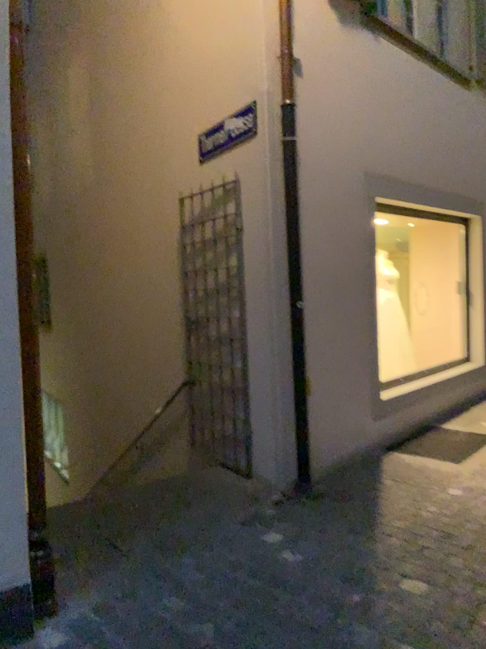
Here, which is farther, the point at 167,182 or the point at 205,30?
the point at 167,182

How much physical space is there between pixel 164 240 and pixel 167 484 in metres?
2.20

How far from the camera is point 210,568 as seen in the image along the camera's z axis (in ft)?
8.55

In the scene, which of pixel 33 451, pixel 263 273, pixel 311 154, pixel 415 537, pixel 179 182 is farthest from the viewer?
pixel 179 182

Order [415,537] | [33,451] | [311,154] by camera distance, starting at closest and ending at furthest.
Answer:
[33,451] → [415,537] → [311,154]

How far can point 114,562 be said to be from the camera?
2.69m

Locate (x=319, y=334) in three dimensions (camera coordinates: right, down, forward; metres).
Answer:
(0.56, 0.13, 3.93)

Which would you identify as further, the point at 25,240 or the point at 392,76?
the point at 392,76

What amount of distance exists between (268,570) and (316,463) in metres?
1.48

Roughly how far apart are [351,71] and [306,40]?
2.10 ft

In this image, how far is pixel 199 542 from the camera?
9.44 feet

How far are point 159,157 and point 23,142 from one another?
253 cm

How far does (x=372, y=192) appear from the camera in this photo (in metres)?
4.55

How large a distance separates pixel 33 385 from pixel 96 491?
1672 millimetres

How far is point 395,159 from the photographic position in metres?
4.74

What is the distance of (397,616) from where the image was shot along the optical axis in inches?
87.4

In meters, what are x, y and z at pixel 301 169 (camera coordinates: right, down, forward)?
(0.41, -1.03, 3.78)

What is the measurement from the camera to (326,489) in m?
3.57

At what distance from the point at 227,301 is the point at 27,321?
6.15ft

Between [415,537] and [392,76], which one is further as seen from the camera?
[392,76]

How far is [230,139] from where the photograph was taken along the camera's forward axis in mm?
3797

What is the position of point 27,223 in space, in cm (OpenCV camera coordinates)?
(-91, -40, 229)

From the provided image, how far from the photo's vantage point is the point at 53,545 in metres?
2.89
